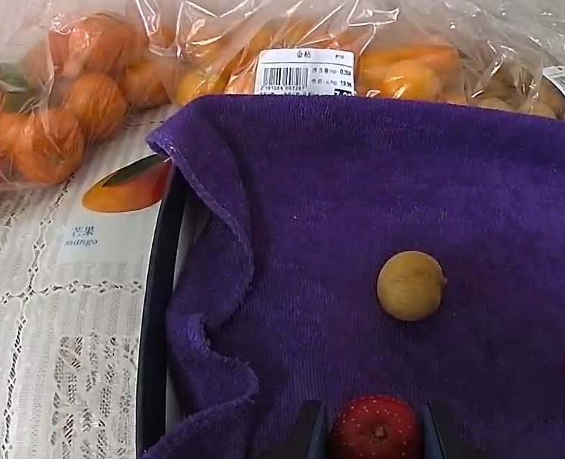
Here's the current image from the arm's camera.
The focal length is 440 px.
camera range to the surface at column 194, row 433 (millimetres): 114
true distance the surface at column 266, row 395 to the surface at column 165, row 125 (millimetres): 120
the surface at column 104, row 274 distance from viewpoint (millimetres): 180
lens-to-surface at column 266, row 395 distance (millimetres): 142
distance camera to the surface at column 42, row 367 (millimetres): 154
the surface at column 193, row 385 distance from viewpoint (millimetres): 129
distance from camera to the surface at column 200, row 219 (millimetres): 175
spatial distance the surface at column 104, row 274 to the surface at column 42, row 367 (millimetres): 48
